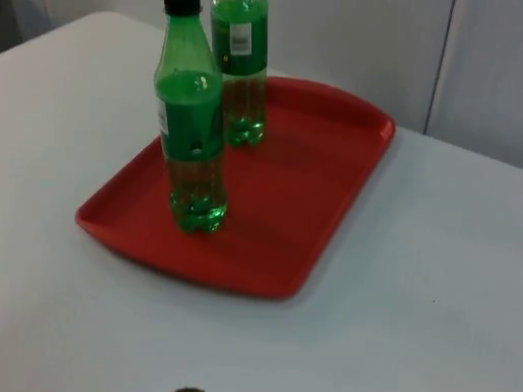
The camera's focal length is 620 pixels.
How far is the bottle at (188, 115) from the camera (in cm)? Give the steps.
Actual span ≈ 5.8 cm
Edges: (159, 116), (222, 114)
Span in the image = sqrt((222 - 159)^2 + (116 - 114)^2) = 63 px
Distance from the camera = focal length * actual span / span in the image = 620 * 5.8 / 63 = 57.1 cm
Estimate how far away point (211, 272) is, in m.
0.614
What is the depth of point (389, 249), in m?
0.638
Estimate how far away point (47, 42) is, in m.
1.036
